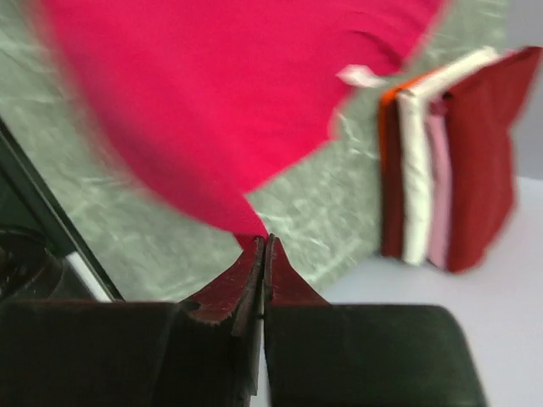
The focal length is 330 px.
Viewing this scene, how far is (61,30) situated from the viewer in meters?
0.23

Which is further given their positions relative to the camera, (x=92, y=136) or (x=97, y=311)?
(x=92, y=136)

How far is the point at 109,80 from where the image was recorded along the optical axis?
0.25 metres

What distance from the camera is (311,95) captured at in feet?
1.21

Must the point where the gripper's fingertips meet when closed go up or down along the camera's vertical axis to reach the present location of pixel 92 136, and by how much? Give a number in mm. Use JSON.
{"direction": "up", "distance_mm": 72}

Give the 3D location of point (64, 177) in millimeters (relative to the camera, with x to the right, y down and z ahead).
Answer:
(-173, -19, 268)

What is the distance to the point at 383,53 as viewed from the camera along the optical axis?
1.342 ft

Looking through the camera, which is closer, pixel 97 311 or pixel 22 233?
pixel 97 311

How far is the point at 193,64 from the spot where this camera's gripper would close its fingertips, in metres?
0.20

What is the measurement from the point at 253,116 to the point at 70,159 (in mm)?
166

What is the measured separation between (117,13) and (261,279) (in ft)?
0.80

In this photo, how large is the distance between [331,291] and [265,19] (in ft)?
1.22

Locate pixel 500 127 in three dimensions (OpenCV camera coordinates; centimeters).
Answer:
(29.6, -9.9, 44.1)

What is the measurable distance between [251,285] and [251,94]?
0.27m

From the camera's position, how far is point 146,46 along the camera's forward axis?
257 millimetres

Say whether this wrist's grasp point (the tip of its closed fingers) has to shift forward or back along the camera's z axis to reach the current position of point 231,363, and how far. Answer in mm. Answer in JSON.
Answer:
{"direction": "back", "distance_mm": 93}

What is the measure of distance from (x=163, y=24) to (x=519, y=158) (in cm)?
69.0

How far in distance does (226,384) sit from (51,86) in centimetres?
27.3

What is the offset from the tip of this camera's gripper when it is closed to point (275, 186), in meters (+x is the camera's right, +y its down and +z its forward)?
(0.002, -0.035, 0.239)

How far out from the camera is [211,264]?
370 mm

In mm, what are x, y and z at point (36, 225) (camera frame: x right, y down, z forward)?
(-192, 19, 263)

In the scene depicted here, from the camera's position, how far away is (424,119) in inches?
15.69

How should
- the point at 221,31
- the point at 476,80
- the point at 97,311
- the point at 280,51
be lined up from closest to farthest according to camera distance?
1. the point at 97,311
2. the point at 221,31
3. the point at 280,51
4. the point at 476,80

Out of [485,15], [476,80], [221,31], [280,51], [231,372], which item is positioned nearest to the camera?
[231,372]

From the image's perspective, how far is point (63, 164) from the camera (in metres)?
0.27

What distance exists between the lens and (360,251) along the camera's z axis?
51.3 centimetres

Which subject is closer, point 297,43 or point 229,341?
point 229,341
